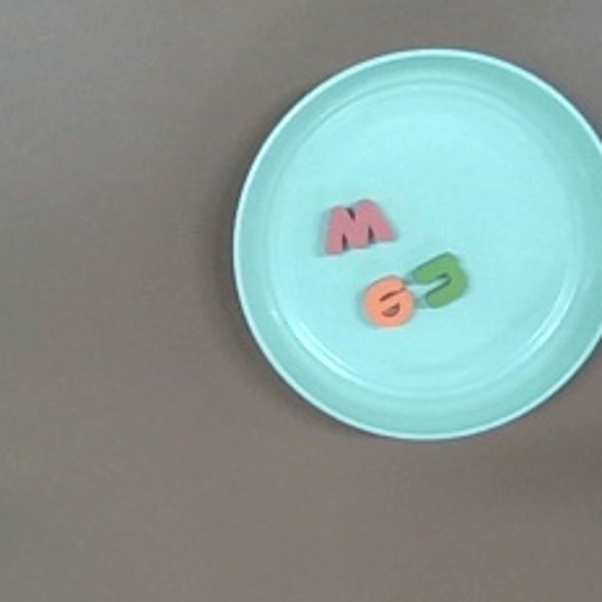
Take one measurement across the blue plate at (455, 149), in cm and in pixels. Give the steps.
Real span ~ 19.7 cm
Edge pixels: (430, 50), (430, 437)
Span in the image = 437 - 50 = 387 px
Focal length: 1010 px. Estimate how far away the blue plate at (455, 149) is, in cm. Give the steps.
Depth = focal length * real span / span in the image = 1010 * 19.7 / 387 = 51.4 cm
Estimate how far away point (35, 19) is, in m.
0.504
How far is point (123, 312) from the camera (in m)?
0.542
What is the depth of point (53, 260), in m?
0.536
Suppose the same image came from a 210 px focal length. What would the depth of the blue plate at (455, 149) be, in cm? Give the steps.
Depth = focal length * real span / span in the image = 210 * 19.7 / 387 = 10.7 cm
